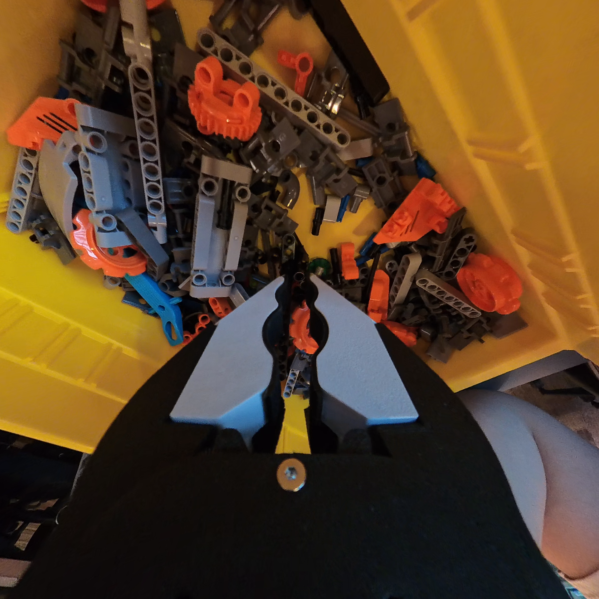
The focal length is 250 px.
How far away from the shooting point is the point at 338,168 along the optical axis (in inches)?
4.96

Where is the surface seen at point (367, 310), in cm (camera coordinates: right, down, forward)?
(4.9, 0.8, 18.1)

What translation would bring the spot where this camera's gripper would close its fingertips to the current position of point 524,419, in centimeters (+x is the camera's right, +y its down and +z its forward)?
(19.9, 12.0, 6.9)

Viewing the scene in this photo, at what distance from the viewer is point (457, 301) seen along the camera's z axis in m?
0.158

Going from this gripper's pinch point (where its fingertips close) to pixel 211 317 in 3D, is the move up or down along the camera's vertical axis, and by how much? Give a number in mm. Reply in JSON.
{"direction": "down", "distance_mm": 26}

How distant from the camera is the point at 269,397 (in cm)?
7.1

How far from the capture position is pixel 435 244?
144mm

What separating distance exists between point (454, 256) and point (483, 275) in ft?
0.059

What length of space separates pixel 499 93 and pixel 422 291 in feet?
0.349

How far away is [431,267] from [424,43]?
107mm

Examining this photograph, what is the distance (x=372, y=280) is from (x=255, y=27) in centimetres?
13.4

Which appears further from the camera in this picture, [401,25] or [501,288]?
[501,288]

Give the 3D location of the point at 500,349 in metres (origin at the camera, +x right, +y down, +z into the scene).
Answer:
(0.133, 0.033, 0.166)

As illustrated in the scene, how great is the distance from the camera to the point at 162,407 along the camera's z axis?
6.7 centimetres

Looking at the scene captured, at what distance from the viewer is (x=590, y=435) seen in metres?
1.506

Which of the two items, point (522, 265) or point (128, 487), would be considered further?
point (522, 265)

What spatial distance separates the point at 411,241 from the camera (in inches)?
5.92

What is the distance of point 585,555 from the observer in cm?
17.7

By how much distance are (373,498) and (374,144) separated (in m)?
0.137

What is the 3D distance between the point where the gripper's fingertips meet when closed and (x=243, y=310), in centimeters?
5.7

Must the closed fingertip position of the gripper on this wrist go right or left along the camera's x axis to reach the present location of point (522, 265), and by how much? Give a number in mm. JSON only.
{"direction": "right", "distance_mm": 106}

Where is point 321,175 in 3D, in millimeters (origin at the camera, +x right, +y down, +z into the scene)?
(12, -64, 130)

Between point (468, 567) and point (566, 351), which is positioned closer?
point (468, 567)

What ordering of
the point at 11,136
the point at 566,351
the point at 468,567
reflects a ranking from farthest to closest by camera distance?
the point at 566,351 → the point at 11,136 → the point at 468,567

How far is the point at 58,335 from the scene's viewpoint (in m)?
0.133

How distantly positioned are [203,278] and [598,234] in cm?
15.4

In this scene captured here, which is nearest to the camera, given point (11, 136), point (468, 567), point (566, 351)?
point (468, 567)
